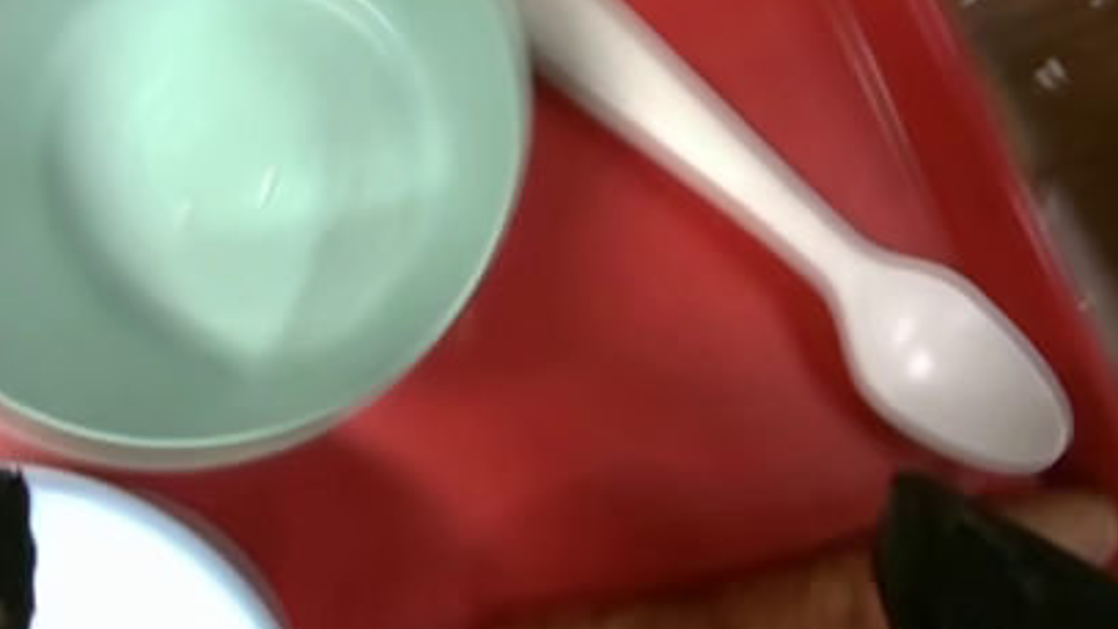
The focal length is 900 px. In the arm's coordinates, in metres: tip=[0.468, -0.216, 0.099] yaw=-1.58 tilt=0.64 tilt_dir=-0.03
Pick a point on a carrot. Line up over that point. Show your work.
Carrot: at (789, 624)
Going straight down, the gripper lands at: (448, 437)
Gap right in the picture: about 0.063 m
Gap up in the picture: about -0.031 m
Picture right, in the arm's axes = (cos(yaw), sin(yaw)) = (cos(-1.58), sin(-1.58)) = (-0.009, -1.000)
Picture up, in the arm's axes = (-sin(yaw), cos(yaw)) = (1.000, -0.009)
Move = gap right * picture right + gap up * picture up = 0.063 * (-0.009, -1.000) + (-0.031) * (1.000, -0.009) = (-0.032, -0.063) m
Goal = tip + move = (0.468, -0.216) + (-0.032, -0.063) = (0.436, -0.279) m
Distance to move = sqrt((-0.032)^2 + (-0.063)^2) = 0.071 m
Lined up already (within 0.02 m)? 0.071 >= 0.02, so no
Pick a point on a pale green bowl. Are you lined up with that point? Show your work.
Pale green bowl: at (185, 119)
Going straight down, the gripper lands at: (448, 437)
Gap right in the picture: about -0.060 m
Gap up in the picture: about 0.068 m
Picture right, in the arm's axes = (cos(yaw), sin(yaw)) = (cos(-1.58), sin(-1.58)) = (-0.009, -1.000)
Picture up, in the arm's axes = (-sin(yaw), cos(yaw)) = (1.000, -0.009)
Move = gap right * picture right + gap up * picture up = -0.060 * (-0.009, -1.000) + 0.068 * (1.000, -0.009) = (0.069, 0.059) m
Goal = tip + move = (0.468, -0.216) + (0.069, 0.059) = (0.537, -0.157) m
Distance to move = sqrt(0.069^2 + 0.059^2) = 0.091 m
Lined up (within 0.02 m)? 0.091 >= 0.02, so no
